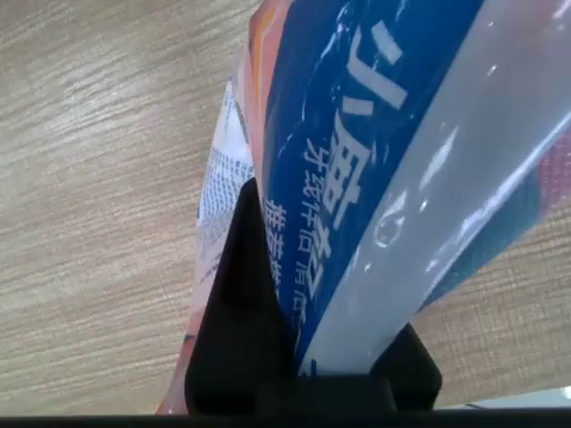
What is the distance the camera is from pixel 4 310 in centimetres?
21.7

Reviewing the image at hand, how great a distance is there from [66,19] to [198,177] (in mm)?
102

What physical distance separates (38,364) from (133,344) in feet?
0.221

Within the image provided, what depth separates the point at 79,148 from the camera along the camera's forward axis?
19.3 cm

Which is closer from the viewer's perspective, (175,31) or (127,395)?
(175,31)

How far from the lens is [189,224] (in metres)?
0.194

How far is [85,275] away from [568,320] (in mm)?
243

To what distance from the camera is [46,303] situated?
0.699 ft

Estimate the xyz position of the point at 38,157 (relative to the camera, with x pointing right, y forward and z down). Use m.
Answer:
(-0.132, 0.196, -0.030)

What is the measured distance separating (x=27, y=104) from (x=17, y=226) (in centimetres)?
6.9

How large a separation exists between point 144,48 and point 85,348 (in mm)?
170

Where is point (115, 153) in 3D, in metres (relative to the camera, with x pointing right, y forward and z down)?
(-0.086, 0.191, -0.031)

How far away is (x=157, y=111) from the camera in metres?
0.185

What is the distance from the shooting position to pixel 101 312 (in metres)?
0.210

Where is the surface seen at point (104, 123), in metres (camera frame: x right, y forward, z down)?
(-0.092, 0.189, -0.046)

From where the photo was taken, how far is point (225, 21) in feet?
0.571

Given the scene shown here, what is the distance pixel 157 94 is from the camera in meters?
0.183

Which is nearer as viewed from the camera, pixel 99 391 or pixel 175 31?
pixel 175 31

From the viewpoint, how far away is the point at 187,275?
0.657ft

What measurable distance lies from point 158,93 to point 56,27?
6.2 cm
